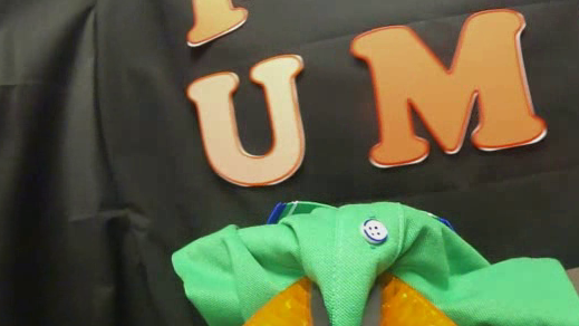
In camera coordinates, point (310, 151) has a depth of 32.7 inches.
Point (51, 11) is at a depth of 35.4 inches.
Point (305, 187) lies at roughly 33.2 inches from the camera.
The z-distance from the camera to point (42, 59) is 33.7 inches.
In the depth comparison of point (117, 248) and point (552, 65), the closer one is point (552, 65).
The z-distance from the camera to point (456, 44) is 26.9 inches.
The estimated distance from point (552, 65) to point (305, 187) is 25.4 inches.
